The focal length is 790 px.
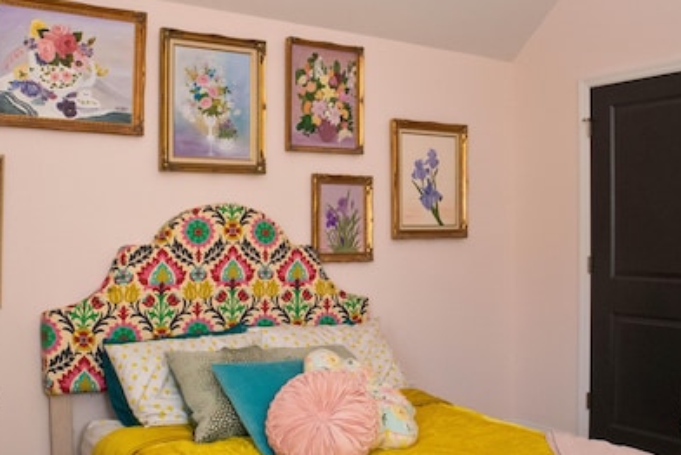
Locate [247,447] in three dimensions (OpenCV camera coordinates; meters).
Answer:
(-0.32, 0.75, 2.67)

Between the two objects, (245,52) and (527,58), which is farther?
(527,58)

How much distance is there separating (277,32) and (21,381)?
194cm

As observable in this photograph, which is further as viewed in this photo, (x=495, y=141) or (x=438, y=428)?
(x=495, y=141)

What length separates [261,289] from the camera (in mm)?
3577

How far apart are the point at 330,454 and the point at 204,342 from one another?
945 mm

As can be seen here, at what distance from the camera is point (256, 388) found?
9.14 ft

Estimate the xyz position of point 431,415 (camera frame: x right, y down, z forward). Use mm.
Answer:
(355, 743, 3151)

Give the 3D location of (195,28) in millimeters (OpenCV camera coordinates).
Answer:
(-644, -883, 3454)

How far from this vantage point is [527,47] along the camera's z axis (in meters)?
4.57

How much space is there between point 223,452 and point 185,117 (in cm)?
150

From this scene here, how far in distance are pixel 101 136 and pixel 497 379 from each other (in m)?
2.64

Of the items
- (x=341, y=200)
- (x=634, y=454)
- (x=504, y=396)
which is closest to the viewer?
(x=634, y=454)

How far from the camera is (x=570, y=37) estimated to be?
432cm

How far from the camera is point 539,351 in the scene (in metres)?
4.52

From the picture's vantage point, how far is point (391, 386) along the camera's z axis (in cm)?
327

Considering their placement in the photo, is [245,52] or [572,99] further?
[572,99]

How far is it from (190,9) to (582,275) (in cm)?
241

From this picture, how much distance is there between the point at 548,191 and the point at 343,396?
2.31m

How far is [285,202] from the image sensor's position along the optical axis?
3.74m

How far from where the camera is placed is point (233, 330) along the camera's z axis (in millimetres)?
3449

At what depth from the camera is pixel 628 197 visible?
4.05 meters

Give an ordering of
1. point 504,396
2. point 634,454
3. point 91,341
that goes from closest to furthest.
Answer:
point 634,454
point 91,341
point 504,396
